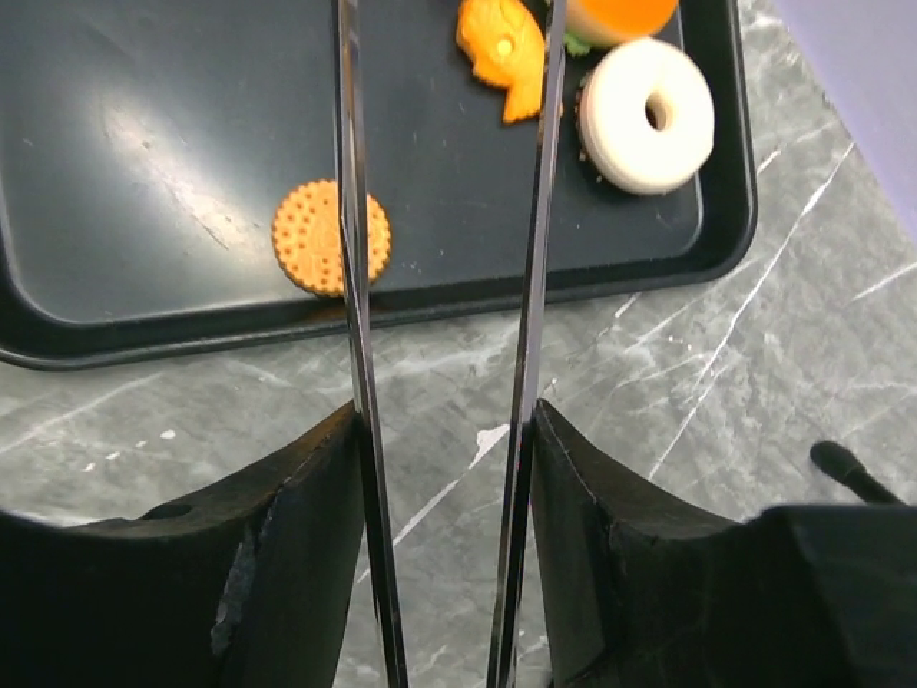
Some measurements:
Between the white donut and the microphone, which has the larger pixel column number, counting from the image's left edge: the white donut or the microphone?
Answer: The microphone
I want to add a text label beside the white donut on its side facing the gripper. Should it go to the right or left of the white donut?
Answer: Left
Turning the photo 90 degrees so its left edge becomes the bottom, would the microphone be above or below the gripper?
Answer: Above
